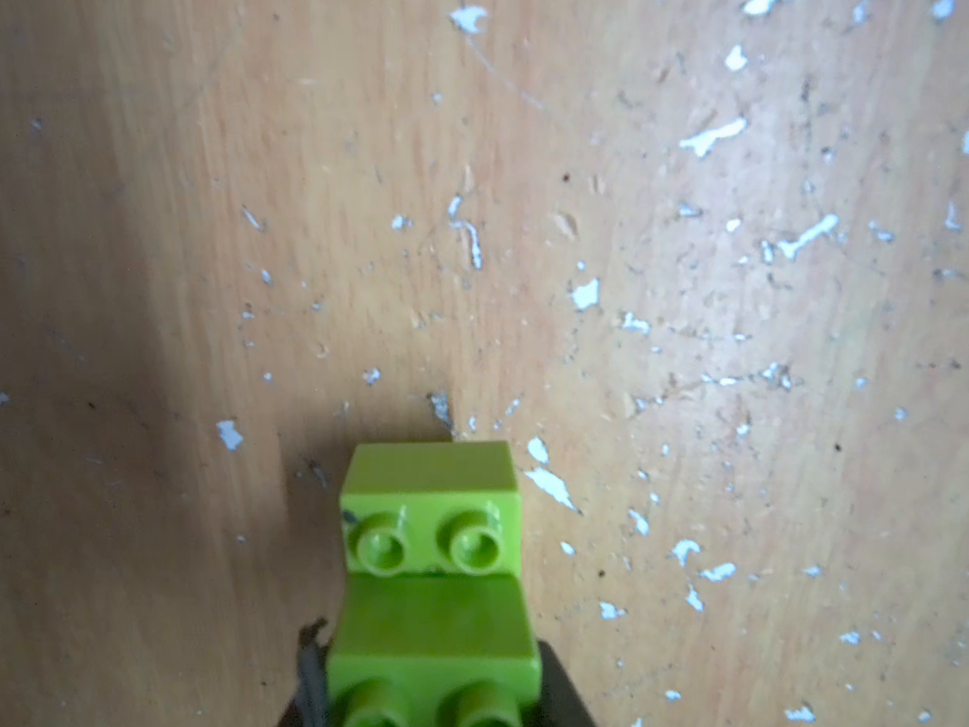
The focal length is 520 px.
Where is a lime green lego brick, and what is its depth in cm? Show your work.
Location: (430, 500)
Endpoints: (341, 508), (521, 508)
Apparent size = 521 − 341 = 180 px
Physical size ≈ 2.9 cm
Depth = focal length × physical size / apparent size = 520 × 2.9 / 180 = 8.4 cm
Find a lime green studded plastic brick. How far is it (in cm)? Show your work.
Location: (434, 654)
Endpoints: (331, 701), (537, 701)
Apparent size = 537 − 331 = 206 px
Physical size ≈ 2.8 cm
Depth = focal length × physical size / apparent size = 520 × 2.8 / 206 = 7.1 cm
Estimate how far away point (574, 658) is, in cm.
14.6
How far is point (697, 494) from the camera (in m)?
0.13
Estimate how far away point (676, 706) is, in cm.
15.1
